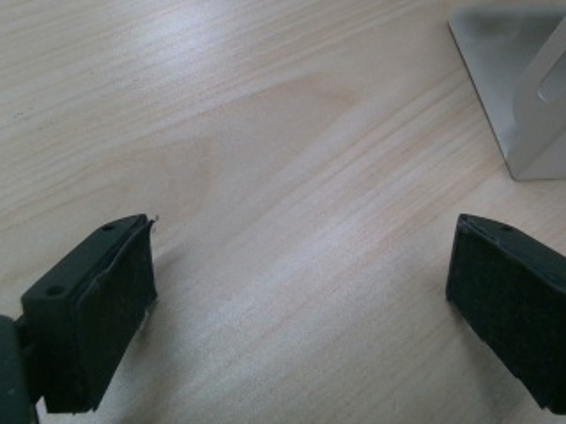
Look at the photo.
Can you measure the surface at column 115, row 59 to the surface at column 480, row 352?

They're about 15.6 centimeters apart.

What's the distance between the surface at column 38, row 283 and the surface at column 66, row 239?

It's about 5.4 centimeters.

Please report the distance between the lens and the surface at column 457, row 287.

9.2 centimeters.

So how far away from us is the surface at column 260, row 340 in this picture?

9.8 centimeters.

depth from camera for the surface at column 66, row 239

Looks like 10.8 centimeters.

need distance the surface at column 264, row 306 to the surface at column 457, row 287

Roughly 4.7 centimeters.

